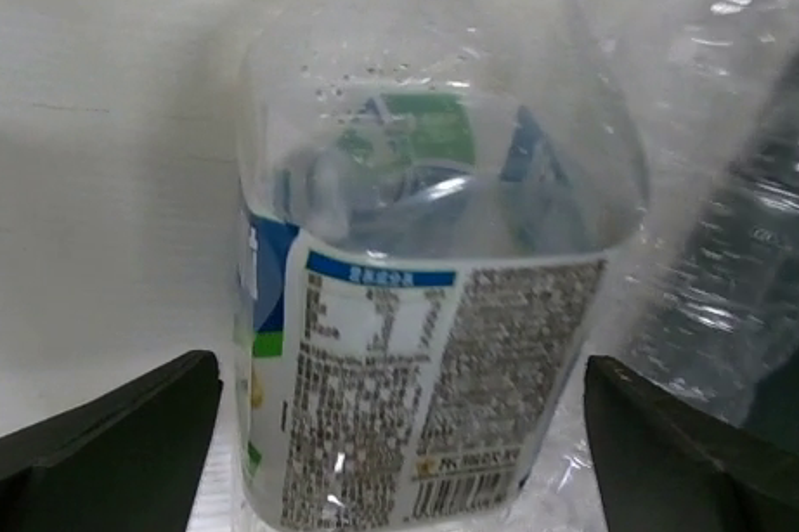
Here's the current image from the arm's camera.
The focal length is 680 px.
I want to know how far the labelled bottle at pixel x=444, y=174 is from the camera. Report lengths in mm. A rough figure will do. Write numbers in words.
Ninety-one millimetres
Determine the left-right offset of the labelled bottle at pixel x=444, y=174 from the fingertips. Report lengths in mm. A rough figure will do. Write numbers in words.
Right eight millimetres
